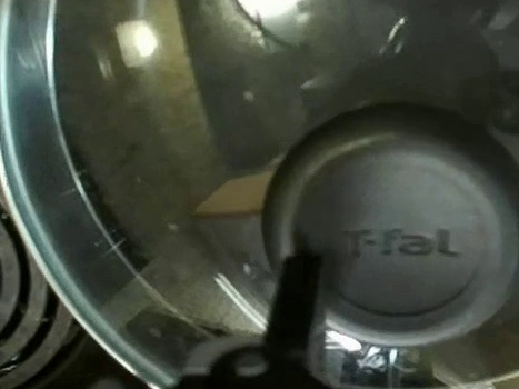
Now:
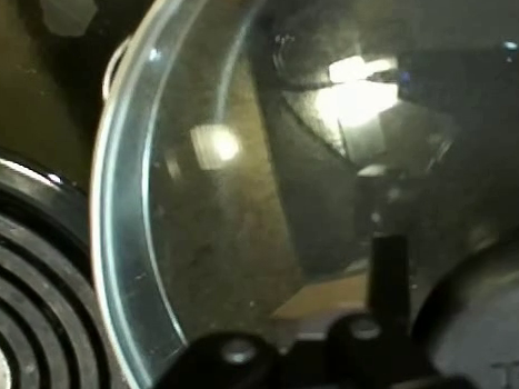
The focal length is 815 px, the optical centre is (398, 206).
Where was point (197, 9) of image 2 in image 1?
out of view
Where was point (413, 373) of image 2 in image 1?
on the gripper
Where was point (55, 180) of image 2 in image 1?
out of view
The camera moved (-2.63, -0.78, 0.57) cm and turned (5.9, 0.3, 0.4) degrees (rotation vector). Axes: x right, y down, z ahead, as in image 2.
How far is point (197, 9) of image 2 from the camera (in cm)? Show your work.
Same point in image 1: out of view, so can't triangulate
Depth ≈ 19.6 cm
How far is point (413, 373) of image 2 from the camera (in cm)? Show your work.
Same point in image 1: it moves with the camera, so can't triangulate
Depth ≈ 11.1 cm
